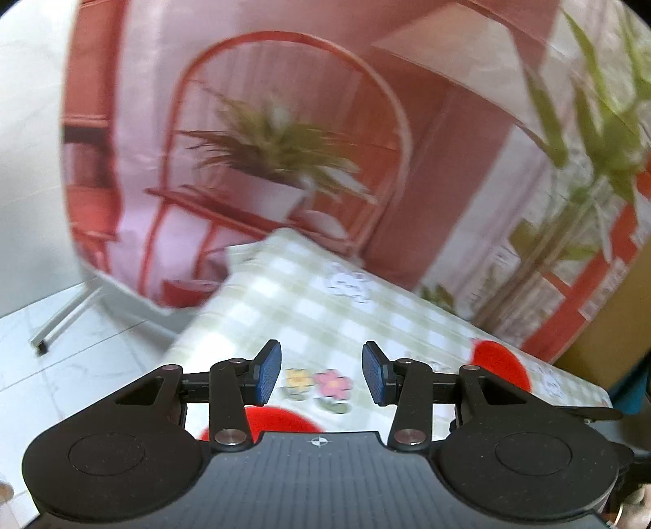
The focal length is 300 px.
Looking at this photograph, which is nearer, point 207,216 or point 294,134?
point 294,134

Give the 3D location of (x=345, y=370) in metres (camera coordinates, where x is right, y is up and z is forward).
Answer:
(0.032, -0.118, 0.337)

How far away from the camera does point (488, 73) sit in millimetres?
296

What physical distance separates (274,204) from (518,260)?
452 mm

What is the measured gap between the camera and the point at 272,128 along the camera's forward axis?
0.424m

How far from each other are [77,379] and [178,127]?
66.9cm

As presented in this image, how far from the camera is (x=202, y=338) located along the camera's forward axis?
30.2 cm

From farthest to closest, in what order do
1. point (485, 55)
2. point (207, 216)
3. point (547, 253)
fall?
point (207, 216)
point (547, 253)
point (485, 55)

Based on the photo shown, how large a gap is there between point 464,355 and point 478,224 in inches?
8.44

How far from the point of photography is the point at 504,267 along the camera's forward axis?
18.36 inches

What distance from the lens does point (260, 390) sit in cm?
8.6

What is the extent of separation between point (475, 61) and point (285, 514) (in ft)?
1.529

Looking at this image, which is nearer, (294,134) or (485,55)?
(485,55)

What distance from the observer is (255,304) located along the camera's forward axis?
0.370 meters

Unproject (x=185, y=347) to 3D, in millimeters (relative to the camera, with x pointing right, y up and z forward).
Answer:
(-139, -82, 287)

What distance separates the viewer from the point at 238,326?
1.093 feet

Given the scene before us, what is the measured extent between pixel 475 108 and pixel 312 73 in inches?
9.24

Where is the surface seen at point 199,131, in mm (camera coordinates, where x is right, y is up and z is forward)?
(-198, 231, 439)

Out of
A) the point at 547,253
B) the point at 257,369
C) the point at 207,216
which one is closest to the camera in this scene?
the point at 257,369

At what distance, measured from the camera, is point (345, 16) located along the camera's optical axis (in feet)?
0.979

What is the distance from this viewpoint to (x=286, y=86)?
37.6cm

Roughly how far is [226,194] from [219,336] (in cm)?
30.6
